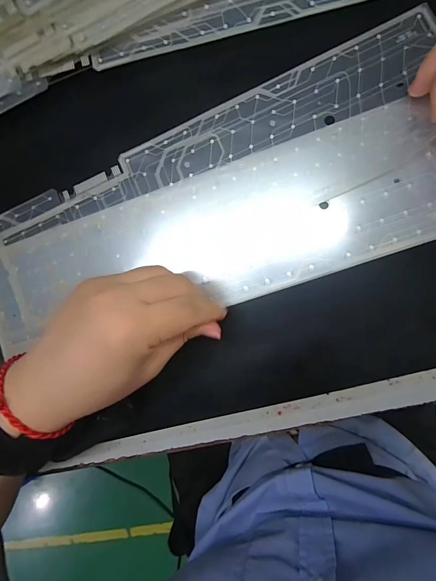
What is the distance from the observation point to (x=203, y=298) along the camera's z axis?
0.709 feet

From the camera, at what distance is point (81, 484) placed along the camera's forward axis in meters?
1.370

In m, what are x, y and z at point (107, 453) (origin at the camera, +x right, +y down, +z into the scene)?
(-0.097, 0.144, 0.289)

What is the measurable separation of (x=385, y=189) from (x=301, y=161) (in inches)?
2.76

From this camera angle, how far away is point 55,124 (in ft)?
1.331

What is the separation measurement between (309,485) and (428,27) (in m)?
0.422

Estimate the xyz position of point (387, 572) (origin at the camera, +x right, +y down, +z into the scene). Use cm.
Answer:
(12.6, 20.7, 22.7)

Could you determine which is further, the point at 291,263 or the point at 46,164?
the point at 46,164

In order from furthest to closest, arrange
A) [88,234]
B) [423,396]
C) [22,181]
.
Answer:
1. [22,181]
2. [88,234]
3. [423,396]

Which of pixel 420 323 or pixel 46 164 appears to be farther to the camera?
pixel 46 164

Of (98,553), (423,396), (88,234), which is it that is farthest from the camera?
(98,553)

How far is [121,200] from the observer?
0.274 metres

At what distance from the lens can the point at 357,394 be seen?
24.3 cm

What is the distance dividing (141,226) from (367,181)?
193mm

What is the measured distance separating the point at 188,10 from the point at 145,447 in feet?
1.200

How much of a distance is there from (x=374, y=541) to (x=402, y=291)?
0.672 ft

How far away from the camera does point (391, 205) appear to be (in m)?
0.227

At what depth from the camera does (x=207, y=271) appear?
25.9 cm

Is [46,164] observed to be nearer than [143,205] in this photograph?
No

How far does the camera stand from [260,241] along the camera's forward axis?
0.250 m

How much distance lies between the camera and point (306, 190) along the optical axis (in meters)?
0.239

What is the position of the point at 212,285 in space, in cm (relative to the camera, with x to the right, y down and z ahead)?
(-0.3, -0.6, 25.8)

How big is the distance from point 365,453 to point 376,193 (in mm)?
317
